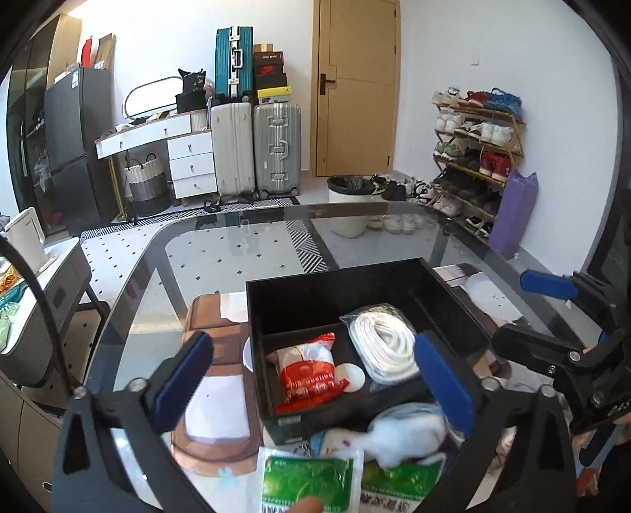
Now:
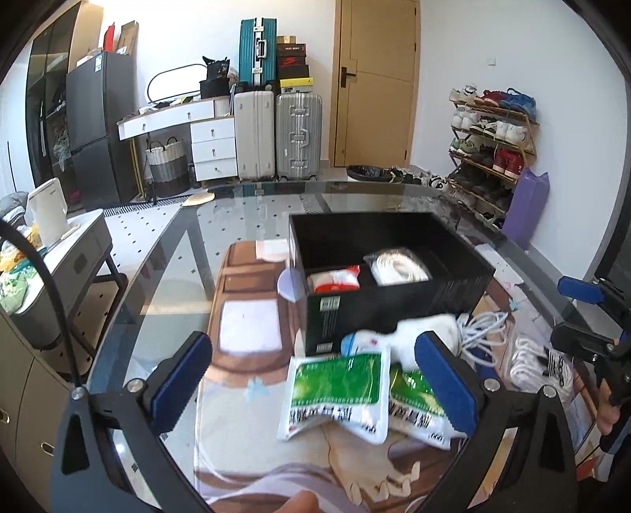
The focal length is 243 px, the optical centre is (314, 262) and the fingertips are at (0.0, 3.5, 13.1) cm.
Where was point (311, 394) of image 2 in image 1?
[281, 494]
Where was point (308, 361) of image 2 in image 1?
[277, 455]
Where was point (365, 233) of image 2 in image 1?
[341, 290]
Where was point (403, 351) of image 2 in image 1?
[380, 452]
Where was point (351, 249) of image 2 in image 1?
[325, 309]
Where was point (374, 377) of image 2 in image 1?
[345, 485]
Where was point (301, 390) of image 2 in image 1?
[270, 486]
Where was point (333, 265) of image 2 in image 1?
[305, 327]
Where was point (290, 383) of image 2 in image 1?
[260, 476]
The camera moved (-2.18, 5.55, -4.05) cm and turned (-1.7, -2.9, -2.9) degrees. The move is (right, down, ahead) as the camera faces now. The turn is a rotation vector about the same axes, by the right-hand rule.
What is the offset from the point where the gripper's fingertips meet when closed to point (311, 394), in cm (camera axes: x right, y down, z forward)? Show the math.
Same point in image 1: (281, 494)
Lens distortion: too large to triangulate
Depth ≈ 14.7 cm
Right of the camera ≈ -0.2 cm
Down from the camera ≈ 8.9 cm
Offset = (right, down, depth) - fingertips = (-0.2, 8.9, 14.7) - (0.0, 3.5, 13.1) = (-0.2, 5.4, 1.6) cm
Would closing now pinch that exact spot? no
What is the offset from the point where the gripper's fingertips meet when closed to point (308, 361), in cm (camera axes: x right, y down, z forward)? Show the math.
Same point in image 1: (277, 455)
Lens distortion: too large to triangulate
Depth ≈ 17.8 cm
Right of the camera ≈ -0.4 cm
Down from the camera ≈ 7.7 cm
Offset = (right, down, depth) - fingertips = (-0.4, 7.7, 17.8) - (0.0, 3.5, 13.1) = (-0.4, 4.2, 4.7) cm
Would closing now pinch that exact spot? no
